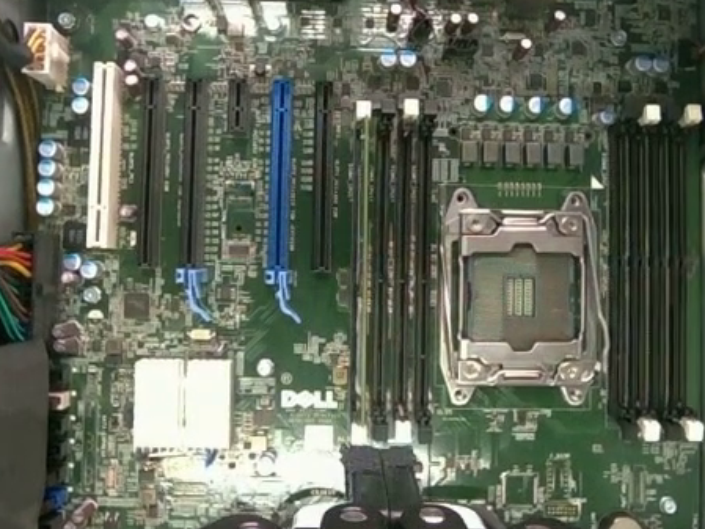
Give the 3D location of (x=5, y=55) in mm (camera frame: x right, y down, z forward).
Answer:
(-138, -83, 240)

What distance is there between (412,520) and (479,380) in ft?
0.657

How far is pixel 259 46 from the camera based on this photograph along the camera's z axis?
0.296 meters

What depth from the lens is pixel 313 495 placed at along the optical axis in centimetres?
29.6

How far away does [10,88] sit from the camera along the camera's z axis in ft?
0.901

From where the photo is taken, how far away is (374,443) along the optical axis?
0.293 metres

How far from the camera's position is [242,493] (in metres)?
0.296

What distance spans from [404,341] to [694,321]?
143 mm

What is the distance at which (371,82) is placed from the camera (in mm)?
298

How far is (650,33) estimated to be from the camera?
0.304m

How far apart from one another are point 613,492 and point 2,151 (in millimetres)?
327

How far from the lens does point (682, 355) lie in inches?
11.80

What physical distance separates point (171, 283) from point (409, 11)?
6.89 inches

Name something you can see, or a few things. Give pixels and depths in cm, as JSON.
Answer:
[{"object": "empty processor socket", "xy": [522, 297], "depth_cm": 29.8}, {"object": "ram", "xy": [365, 278], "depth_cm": 29.6}]

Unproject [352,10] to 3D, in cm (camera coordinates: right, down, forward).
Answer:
(0.0, -12.5, 29.8)
